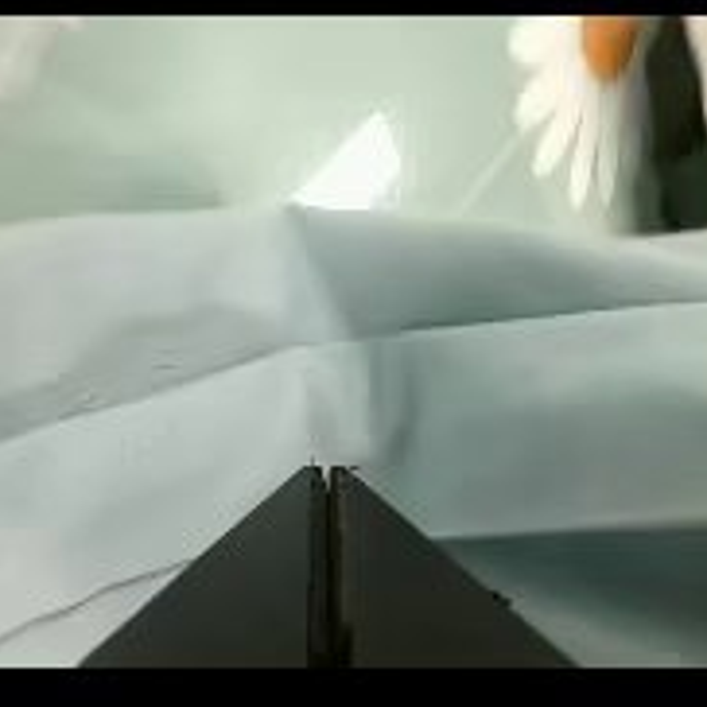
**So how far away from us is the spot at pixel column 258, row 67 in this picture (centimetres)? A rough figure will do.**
24 centimetres

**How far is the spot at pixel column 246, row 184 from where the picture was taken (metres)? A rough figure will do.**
0.24 metres

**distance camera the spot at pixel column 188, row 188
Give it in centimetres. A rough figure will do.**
23 centimetres

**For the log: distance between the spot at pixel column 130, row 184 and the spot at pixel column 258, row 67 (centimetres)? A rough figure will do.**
5 centimetres

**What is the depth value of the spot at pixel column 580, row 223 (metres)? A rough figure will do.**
0.36 metres

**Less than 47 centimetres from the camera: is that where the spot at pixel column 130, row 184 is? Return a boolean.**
true

